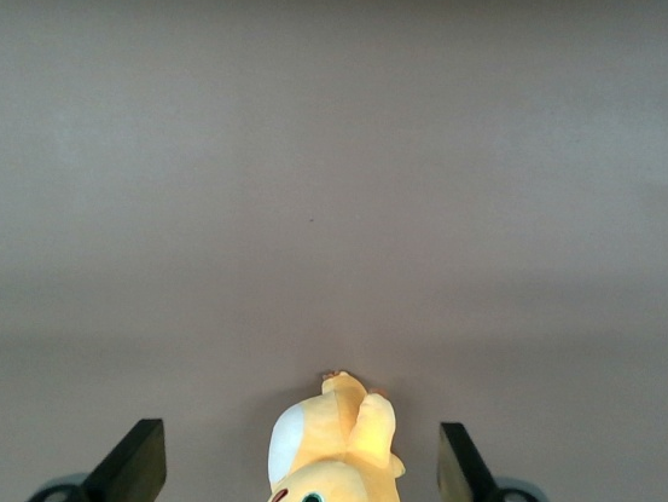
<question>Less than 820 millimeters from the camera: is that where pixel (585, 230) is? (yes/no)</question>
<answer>Yes</answer>
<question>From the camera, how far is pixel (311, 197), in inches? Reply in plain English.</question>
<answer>The z-distance from the camera to pixel (311, 197) is 21 inches.</answer>
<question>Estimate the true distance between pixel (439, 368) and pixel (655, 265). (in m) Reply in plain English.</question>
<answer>Pixel (439, 368) and pixel (655, 265) are 0.26 meters apart.</answer>
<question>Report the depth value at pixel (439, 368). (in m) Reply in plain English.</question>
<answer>Pixel (439, 368) is at a depth of 0.54 meters.</answer>
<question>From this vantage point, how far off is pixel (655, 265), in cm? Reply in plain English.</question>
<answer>Seen from the camera, pixel (655, 265) lies at a depth of 53 centimeters.</answer>
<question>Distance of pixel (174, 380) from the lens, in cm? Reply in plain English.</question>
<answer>From the viewpoint of this photo, pixel (174, 380) is 55 centimeters away.</answer>
